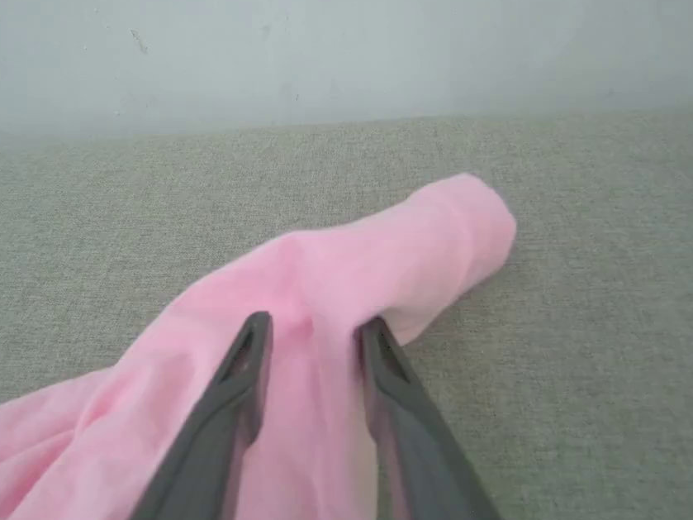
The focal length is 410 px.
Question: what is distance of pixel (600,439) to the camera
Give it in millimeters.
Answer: I'd estimate 148 mm.

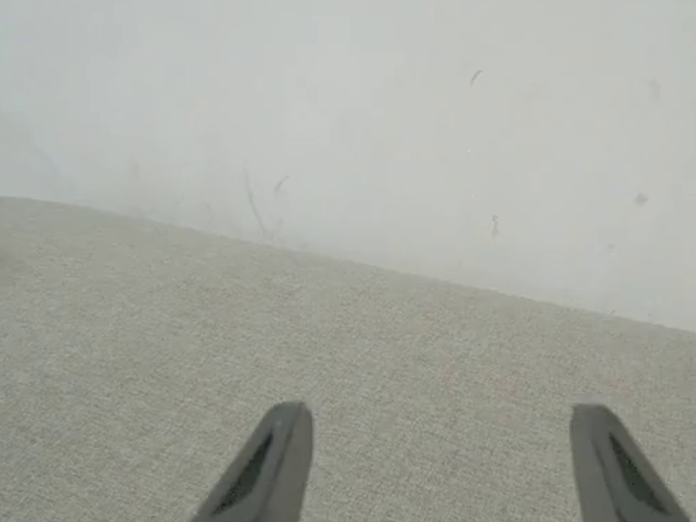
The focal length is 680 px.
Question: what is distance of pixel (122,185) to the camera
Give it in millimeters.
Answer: I'd estimate 814 mm.

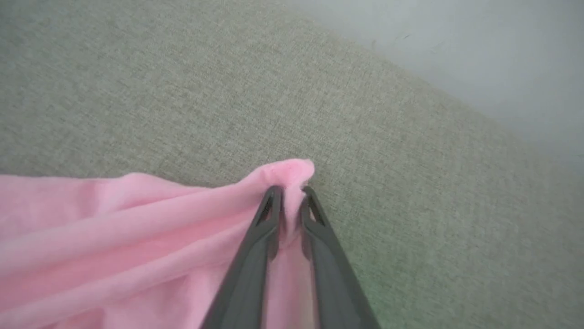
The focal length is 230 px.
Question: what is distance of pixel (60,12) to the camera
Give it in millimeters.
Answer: I'd estimate 130 mm.

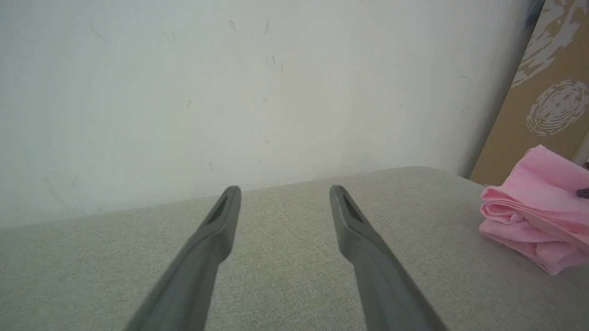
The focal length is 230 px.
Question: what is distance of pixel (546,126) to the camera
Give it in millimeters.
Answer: I'd estimate 683 mm.

